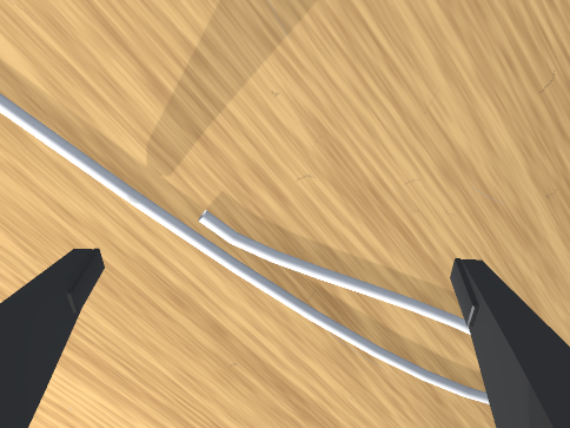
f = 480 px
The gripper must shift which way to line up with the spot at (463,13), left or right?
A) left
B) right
B
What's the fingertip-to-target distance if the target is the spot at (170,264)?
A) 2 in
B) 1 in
A
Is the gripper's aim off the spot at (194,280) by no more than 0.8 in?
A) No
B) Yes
A
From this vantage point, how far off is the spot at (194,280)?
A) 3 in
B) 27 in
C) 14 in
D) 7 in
D
